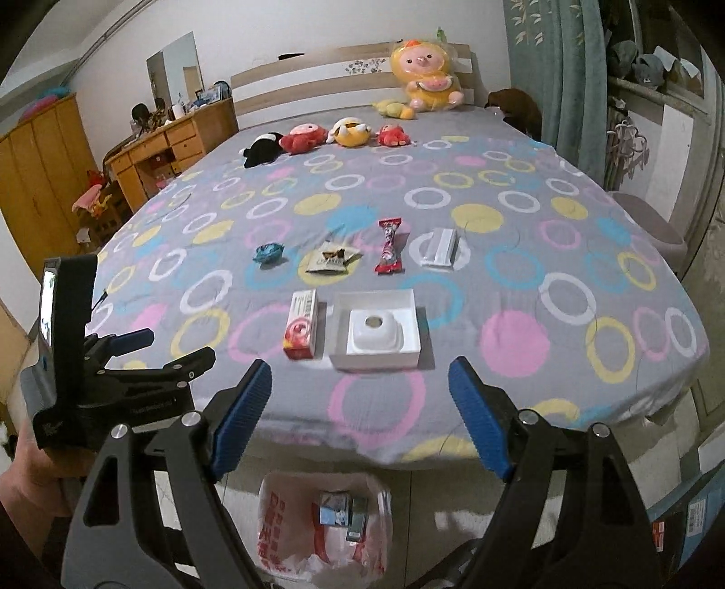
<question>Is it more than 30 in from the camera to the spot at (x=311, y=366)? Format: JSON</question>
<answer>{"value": false}</answer>
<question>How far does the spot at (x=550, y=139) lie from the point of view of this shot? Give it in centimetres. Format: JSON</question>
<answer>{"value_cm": 102.4}</answer>
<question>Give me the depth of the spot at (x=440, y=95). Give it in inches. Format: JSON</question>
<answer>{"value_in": 51.2}</answer>
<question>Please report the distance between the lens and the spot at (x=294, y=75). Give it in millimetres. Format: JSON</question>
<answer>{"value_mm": 1522}</answer>
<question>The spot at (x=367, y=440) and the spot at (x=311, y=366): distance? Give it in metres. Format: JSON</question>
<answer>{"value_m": 0.109}</answer>
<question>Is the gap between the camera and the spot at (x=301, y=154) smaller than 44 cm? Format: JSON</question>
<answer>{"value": false}</answer>
